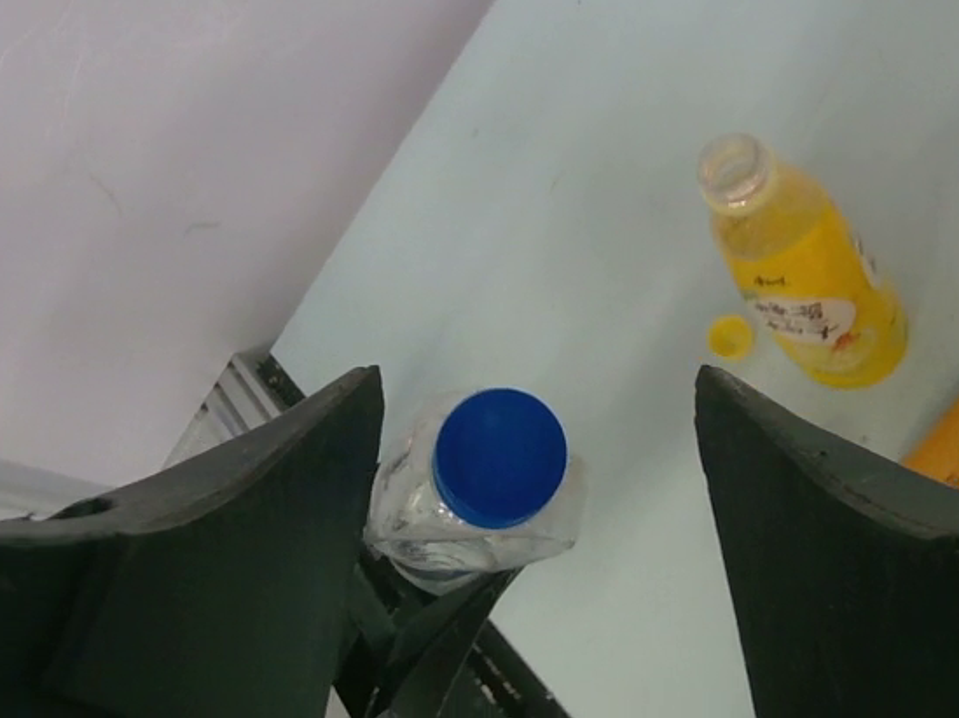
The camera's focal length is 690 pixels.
[INFO] the small yellow cap at (731, 334) grip opening: 3.1 centimeters
[INFO] distance the small yellow cap at (731, 334) to the bottle at (804, 273): 17.7 centimeters
[INFO] the blue cap at (502, 456) width, estimated: 3.1 centimeters
